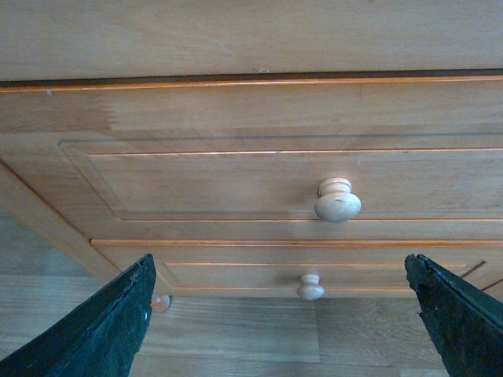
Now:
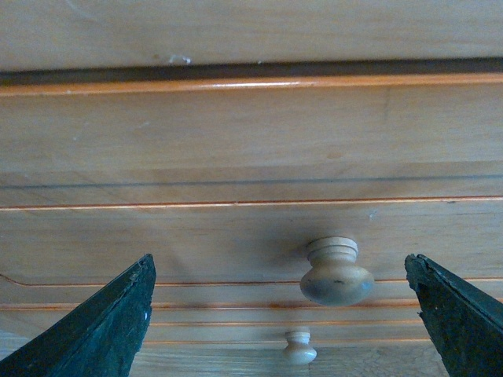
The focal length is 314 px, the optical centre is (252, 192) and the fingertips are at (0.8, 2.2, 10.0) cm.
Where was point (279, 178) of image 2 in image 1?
[305, 134]
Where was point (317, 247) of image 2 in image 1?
[325, 184]
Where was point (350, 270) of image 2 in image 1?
[345, 194]
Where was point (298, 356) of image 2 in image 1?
[309, 291]
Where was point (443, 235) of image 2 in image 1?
[405, 177]
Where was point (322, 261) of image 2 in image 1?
[328, 191]
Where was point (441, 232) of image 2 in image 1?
[403, 174]
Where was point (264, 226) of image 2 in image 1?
[292, 168]
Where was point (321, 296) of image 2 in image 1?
[327, 212]
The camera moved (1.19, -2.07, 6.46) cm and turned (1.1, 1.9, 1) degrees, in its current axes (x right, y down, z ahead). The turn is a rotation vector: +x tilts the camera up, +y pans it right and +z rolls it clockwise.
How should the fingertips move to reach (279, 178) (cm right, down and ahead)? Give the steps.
In image 1: (305, 134)
Lens distortion: small
With the camera's turn undone = (305, 134) rotated by (-1.1, -1.9, -1) degrees = (293, 140)
Parallax in y = 140 - 178 = -38 px
Pixels from centre = 140 - 192 = -52 px
Depth = (focal length * move down - pixels from centre * move ahead) / parallax = (314 * (-2.07) - (-52) * 6.46) / (-38) = (-649.98 - (-335.92)) / (-38) = -314.06 / (-38) = 8.3 cm
Right of the camera = (x - centre x) * depth / focal length = (279 - 252) * 8.3 / 314 = 0.7 cm
Down from the camera = (y - centre y) * depth / focal length = (178 - 192) * 8.3 / 314 = -0.4 cm
Offset = (right, down, depth) - fingertips = (0.7, -0.4, 8.3) - (0.8, 2.2, 10.0) = (-0.1, -2.6, -1.7) cm
Would closing now pinch that exact spot? no
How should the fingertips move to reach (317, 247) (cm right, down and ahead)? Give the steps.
In image 1: (325, 184)
Lens distortion: small
With the camera's turn undone = (325, 184) rotated by (-1.1, -1.9, -1) degrees = (314, 189)
Parallax in y = 189 - 247 = -58 px
Pixels from centre = 189 - 192 = -3 px
Depth = (focal length * move down - pixels from centre * move ahead) / parallax = (314 * (-2.07) - (-3) * 6.46) / (-58) = (-649.98 - (-19.38)) / (-58) = -630.6 / (-58) = 10.9 cm
Right of the camera = (x - centre x) * depth / focal length = (317 - 252) * 10.9 / 314 = 2.3 cm
Down from the camera = (y - centre y) * depth / focal length = (247 - 192) * 10.9 / 314 = 1.9 cm
Offset = (right, down, depth) - fingertips = (2.3, 1.9, 10.9) - (0.8, 2.2, 10.0) = (1.5, -0.3, 0.9) cm
Would closing now pinch that exact spot? maybe
